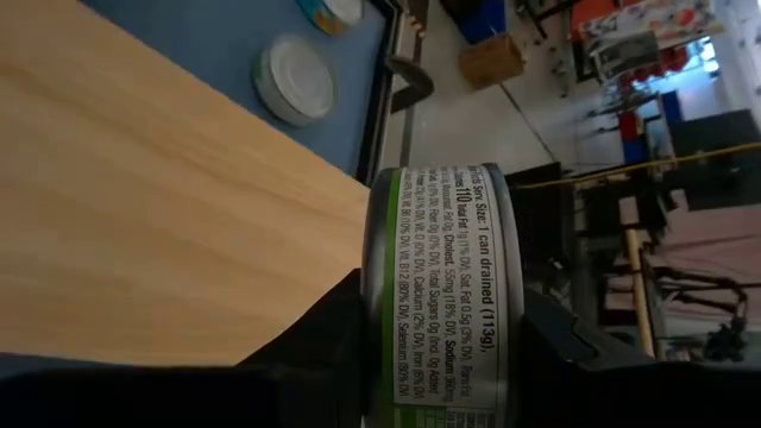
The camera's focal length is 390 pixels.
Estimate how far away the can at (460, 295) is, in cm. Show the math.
True span ≈ 3.3 cm
Endpoints: (363, 297), (522, 295)
Span in the image = √((522 − 363)² + (297 − 295)²) = 159 px
Depth = focal length × true span ÷ span in the image = 390 × 3.3 ÷ 159 = 8.1 cm
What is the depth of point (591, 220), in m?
2.651
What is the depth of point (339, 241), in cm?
36.2
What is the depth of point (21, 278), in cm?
19.1
